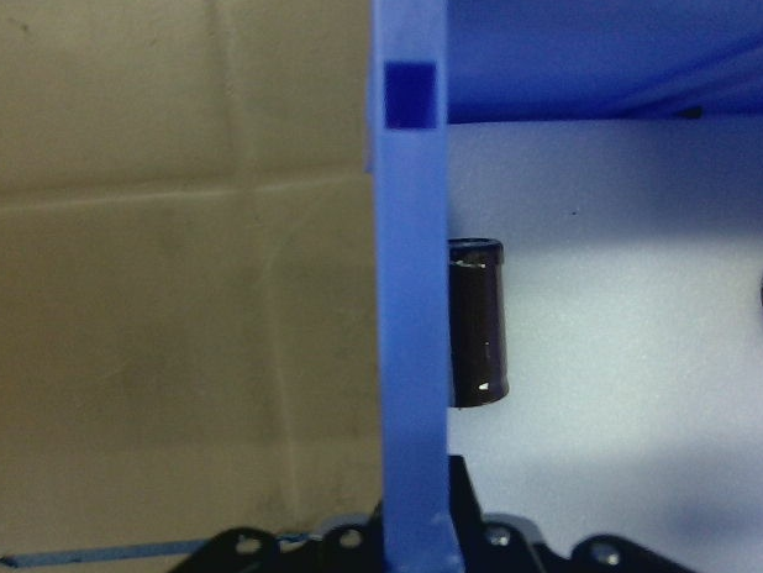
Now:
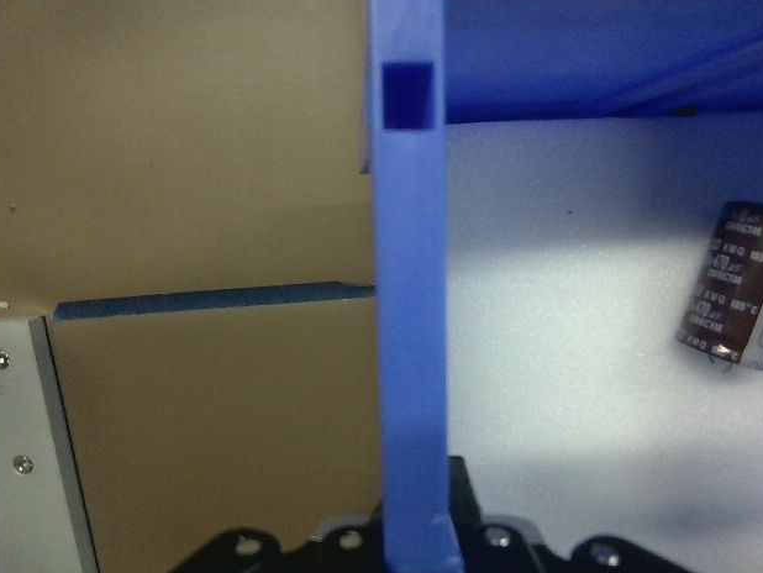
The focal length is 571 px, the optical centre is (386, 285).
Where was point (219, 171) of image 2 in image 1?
out of view
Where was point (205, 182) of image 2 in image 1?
out of view
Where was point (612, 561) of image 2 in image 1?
on the gripper
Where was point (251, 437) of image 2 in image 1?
out of view
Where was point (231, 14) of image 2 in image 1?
out of view
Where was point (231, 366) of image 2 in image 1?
out of view
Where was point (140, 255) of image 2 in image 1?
out of view
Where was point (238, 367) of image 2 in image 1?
out of view
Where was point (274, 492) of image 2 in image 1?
out of view
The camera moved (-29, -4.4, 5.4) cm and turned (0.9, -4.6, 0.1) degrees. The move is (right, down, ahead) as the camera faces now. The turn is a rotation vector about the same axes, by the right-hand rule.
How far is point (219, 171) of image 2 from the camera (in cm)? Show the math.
Same point in image 1: out of view, so can't triangulate
Depth ≈ 29.3 cm
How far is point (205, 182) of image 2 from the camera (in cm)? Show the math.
Same point in image 1: out of view, so can't triangulate
Depth ≈ 29.4 cm
